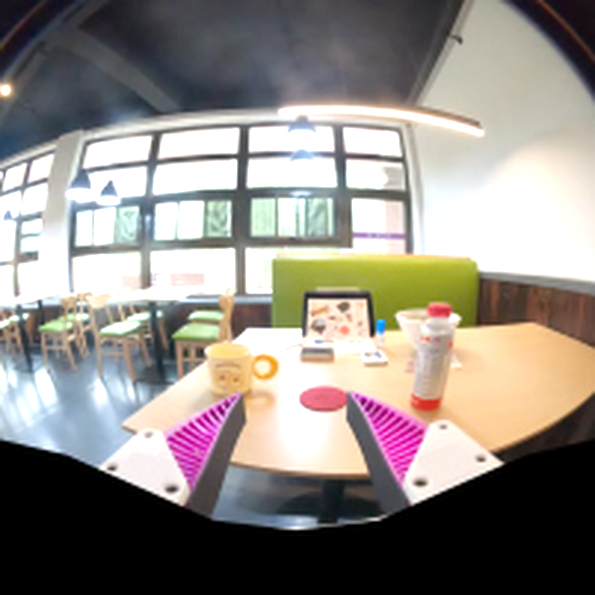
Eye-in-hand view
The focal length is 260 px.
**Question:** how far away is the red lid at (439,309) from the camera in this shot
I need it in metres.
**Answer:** 0.37 metres

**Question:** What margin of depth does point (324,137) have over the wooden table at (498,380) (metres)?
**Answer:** 2.67 metres

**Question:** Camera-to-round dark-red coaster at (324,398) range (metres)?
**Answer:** 0.45 metres

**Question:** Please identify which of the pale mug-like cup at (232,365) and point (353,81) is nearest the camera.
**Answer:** the pale mug-like cup at (232,365)

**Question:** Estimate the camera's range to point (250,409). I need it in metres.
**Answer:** 0.42 metres

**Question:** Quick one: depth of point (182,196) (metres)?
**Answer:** 3.03 metres

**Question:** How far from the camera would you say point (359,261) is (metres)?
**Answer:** 1.44 metres

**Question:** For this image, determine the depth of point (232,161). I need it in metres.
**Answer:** 3.08 metres

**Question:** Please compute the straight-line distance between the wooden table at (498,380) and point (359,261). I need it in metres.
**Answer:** 1.10 metres

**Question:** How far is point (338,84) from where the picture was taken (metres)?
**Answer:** 2.30 metres

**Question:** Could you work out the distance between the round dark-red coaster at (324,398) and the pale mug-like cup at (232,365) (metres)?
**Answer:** 0.18 metres

